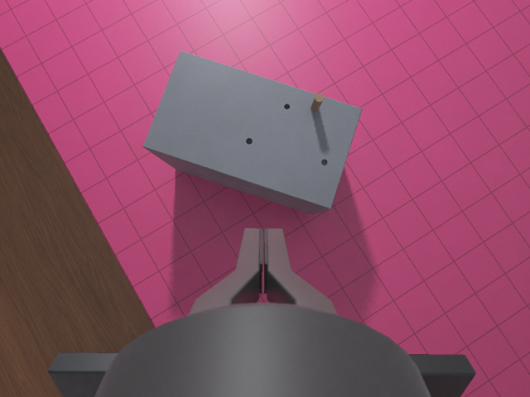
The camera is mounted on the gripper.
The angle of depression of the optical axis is 84°.
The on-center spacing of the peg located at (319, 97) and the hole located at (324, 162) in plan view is 0.04 metres.
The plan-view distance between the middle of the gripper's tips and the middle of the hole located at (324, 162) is 0.07 metres.
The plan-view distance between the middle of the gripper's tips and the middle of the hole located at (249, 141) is 0.07 metres.
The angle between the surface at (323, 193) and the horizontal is 0°.
